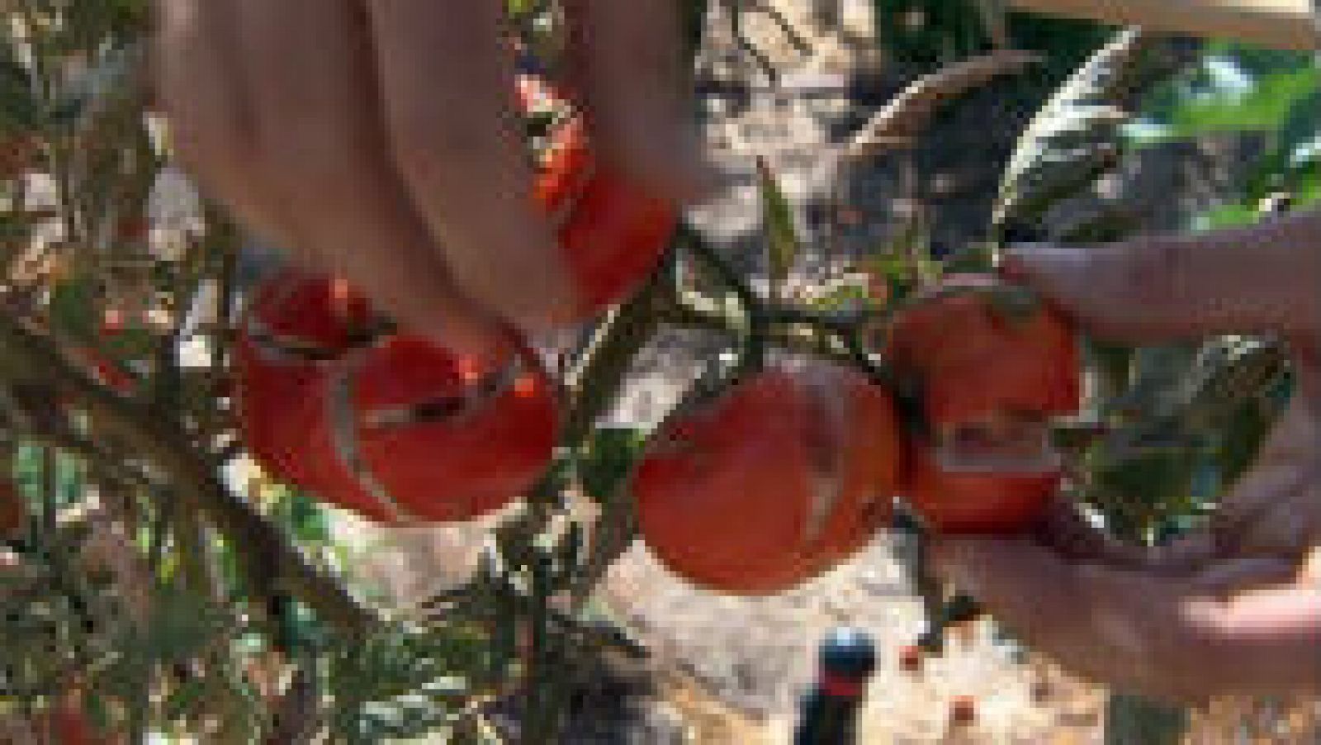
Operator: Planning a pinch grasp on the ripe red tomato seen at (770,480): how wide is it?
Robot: 2.2in
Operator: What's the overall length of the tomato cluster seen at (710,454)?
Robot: 6.4in
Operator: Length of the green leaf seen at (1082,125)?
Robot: 2.3in
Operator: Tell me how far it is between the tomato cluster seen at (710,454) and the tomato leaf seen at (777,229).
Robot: 2.9in
